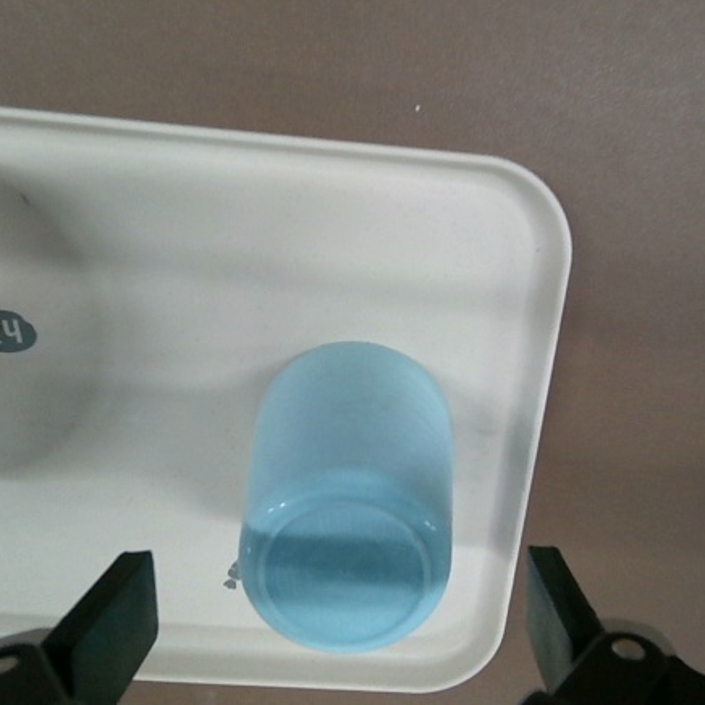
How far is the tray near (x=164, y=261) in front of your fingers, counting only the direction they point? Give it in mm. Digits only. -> 62
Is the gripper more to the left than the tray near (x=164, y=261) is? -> no
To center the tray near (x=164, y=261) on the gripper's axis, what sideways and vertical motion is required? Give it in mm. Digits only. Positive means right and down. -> [-67, -79]
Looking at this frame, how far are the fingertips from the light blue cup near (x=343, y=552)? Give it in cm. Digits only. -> 1.3
